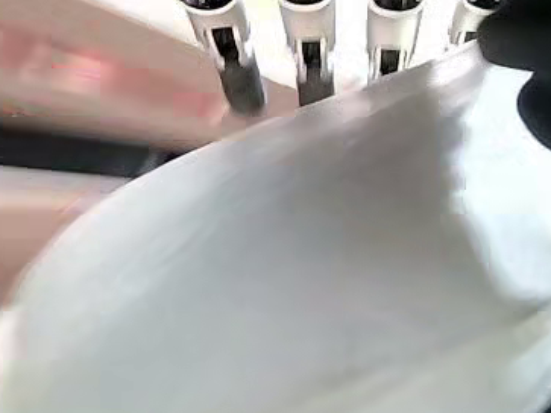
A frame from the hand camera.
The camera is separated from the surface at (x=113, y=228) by 0.12 meters.
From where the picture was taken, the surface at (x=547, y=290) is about 0.11 meters away.
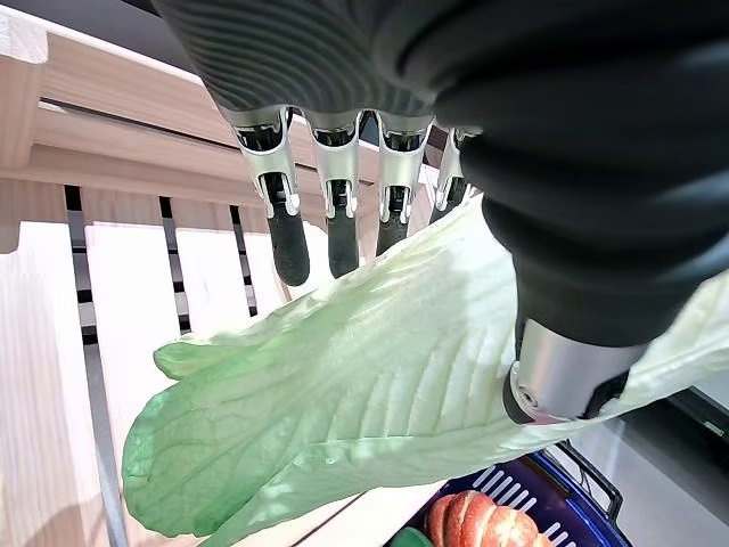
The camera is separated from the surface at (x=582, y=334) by 0.07 meters.
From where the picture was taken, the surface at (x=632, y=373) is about 0.11 meters away.
